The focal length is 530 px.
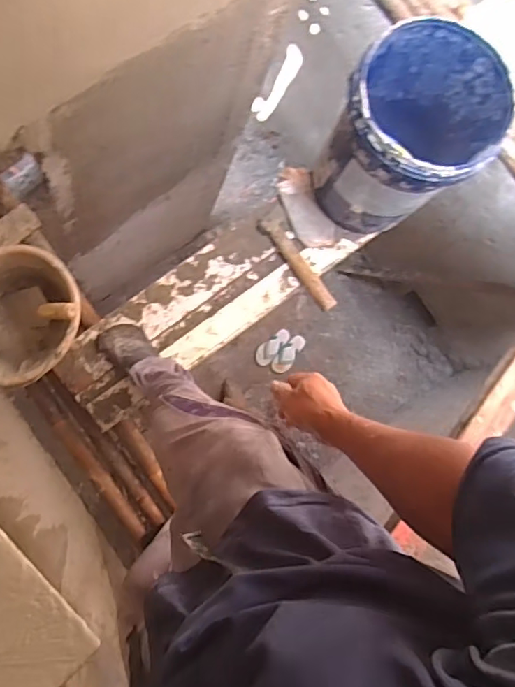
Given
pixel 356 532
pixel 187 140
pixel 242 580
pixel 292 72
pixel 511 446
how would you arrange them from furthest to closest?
pixel 292 72
pixel 187 140
pixel 356 532
pixel 242 580
pixel 511 446

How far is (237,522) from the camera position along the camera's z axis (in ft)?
1.734

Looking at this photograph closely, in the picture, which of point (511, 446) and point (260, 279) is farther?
point (260, 279)

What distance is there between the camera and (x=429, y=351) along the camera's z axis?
2.766 m

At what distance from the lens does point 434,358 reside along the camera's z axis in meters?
2.725

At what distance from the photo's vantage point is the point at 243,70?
149.8 centimetres

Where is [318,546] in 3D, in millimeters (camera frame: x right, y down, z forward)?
(51, 175, 455)

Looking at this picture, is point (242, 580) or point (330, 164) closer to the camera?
point (242, 580)

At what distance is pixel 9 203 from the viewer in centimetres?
119.7

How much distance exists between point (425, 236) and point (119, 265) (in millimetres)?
1335

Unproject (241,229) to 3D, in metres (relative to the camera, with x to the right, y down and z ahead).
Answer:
(-0.043, -0.258, 1.251)

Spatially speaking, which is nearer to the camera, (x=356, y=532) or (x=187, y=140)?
(x=356, y=532)

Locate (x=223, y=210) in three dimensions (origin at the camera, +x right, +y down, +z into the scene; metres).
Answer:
(-0.181, -0.661, 2.739)

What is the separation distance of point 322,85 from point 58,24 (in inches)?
67.56

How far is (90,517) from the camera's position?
221.6cm

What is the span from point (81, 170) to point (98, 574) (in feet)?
4.316

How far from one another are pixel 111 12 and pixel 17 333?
653 millimetres

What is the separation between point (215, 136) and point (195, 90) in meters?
0.345

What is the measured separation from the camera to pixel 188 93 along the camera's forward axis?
4.504ft

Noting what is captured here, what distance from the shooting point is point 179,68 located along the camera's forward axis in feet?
4.118

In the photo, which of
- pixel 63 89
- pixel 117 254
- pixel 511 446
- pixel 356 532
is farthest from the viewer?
pixel 117 254

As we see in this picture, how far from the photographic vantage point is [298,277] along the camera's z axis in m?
1.264

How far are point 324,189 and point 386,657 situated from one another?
1098 millimetres
